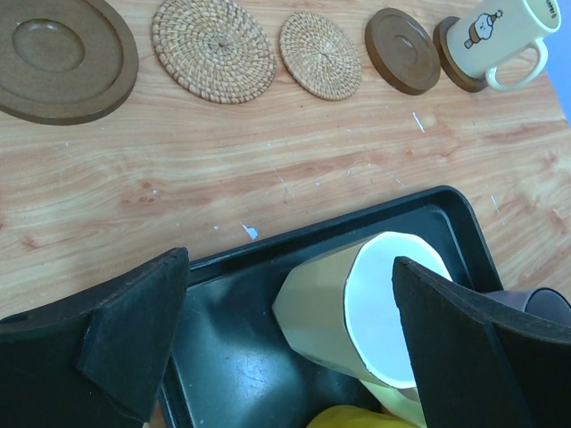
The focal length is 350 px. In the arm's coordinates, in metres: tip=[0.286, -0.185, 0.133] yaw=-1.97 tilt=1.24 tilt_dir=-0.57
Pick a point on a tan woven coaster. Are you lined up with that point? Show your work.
Tan woven coaster: at (211, 45)
Spot straight below the gripper: (216, 289)
Gap right in the picture ≈ -0.028 m
Gap up in the picture ≈ 0.201 m
Picture right, in the arm's axes = (cos(yaw), sin(yaw)) = (cos(-1.97), sin(-1.97)) = (-0.389, -0.921)
Picture up, in the arm's axes = (-sin(yaw), cos(yaw)) = (0.921, -0.389)
Move = gap right · picture right + gap up · picture up = -0.028 · (-0.389, -0.921) + 0.201 · (0.921, -0.389) = (0.196, -0.052) m
New position = tip + move = (0.286, -0.185) + (0.196, -0.052) = (0.482, -0.237) m
Distance to move = √(0.196² + (-0.052)²) = 0.203 m
Lined up (within 0.02 m)? 0.203 ≥ 0.02, so no
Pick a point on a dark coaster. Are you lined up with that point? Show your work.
Dark coaster: at (70, 58)
Spot straight below the gripper: (216, 289)
Gap right in the picture ≈ -0.122 m
Gap up in the picture ≈ 0.147 m
Picture right, in the arm's axes = (cos(yaw), sin(yaw)) = (cos(-1.97), sin(-1.97)) = (-0.389, -0.921)
Picture up, in the arm's axes = (-sin(yaw), cos(yaw)) = (0.921, -0.389)
Move = gap right · picture right + gap up · picture up = -0.122 · (-0.389, -0.921) + 0.147 · (0.921, -0.389) = (0.183, 0.055) m
New position = tip + move = (0.286, -0.185) + (0.183, 0.055) = (0.469, -0.130) m
Distance to move = √(0.183² + 0.055²) = 0.191 m
Lined up (within 0.02 m)? 0.191 ≥ 0.02, so no
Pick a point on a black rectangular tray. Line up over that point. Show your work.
Black rectangular tray: at (235, 374)
Spot straight below the gripper: (216, 289)
Gap right in the picture ≈ 0.019 m
Gap up in the picture ≈ -0.057 m
Picture right, in the arm's axes = (cos(yaw), sin(yaw)) = (cos(-1.97), sin(-1.97)) = (-0.389, -0.921)
Picture up, in the arm's axes = (-sin(yaw), cos(yaw)) = (0.921, -0.389)
Move = gap right · picture right + gap up · picture up = 0.019 · (-0.389, -0.921) + (-0.057) · (0.921, -0.389) = (-0.060, 0.005) m
New position = tip + move = (0.286, -0.185) + (-0.060, 0.005) = (0.226, -0.180) m
Distance to move = √((-0.060)² + 0.005²) = 0.060 m
Lined up before the move (within 0.02 m)? 0.060 ≥ 0.02, so no
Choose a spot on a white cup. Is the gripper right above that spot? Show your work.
White cup: at (500, 28)
Spot straight below the gripper: (216, 289)
Gap right in the picture ≈ 0.284 m
Gap up in the picture ≈ 0.312 m
Picture right, in the arm's axes = (cos(yaw), sin(yaw)) = (cos(-1.97), sin(-1.97)) = (-0.389, -0.921)
Picture up, in the arm's axes = (-sin(yaw), cos(yaw)) = (0.921, -0.389)
Move = gap right · picture right + gap up · picture up = 0.284 · (-0.389, -0.921) + 0.312 · (0.921, -0.389) = (0.177, -0.383) m
New position = tip + move = (0.286, -0.185) + (0.177, -0.383) = (0.463, -0.568) m
Distance to move = √(0.177² + (-0.383)²) = 0.422 m
Lined up (within 0.02 m)? 0.422 ≥ 0.02, so no
